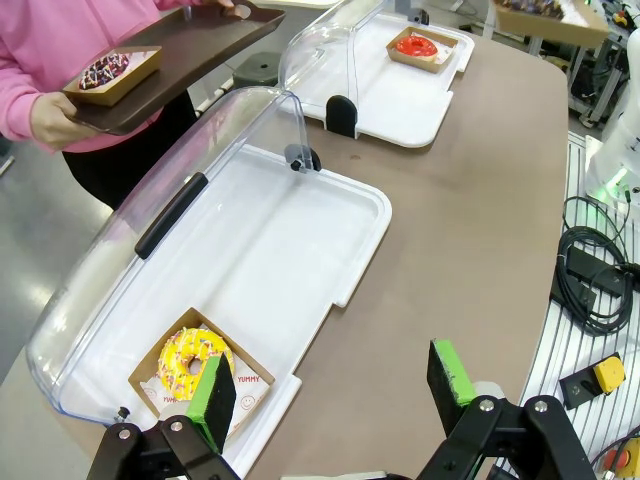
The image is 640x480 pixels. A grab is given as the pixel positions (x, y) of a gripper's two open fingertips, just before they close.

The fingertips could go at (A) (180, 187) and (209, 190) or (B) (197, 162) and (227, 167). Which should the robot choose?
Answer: A

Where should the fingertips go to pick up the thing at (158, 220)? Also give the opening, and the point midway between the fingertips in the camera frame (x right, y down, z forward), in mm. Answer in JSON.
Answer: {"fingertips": [[143, 221], [194, 225]], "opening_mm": 61, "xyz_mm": [-132, -19, 297]}

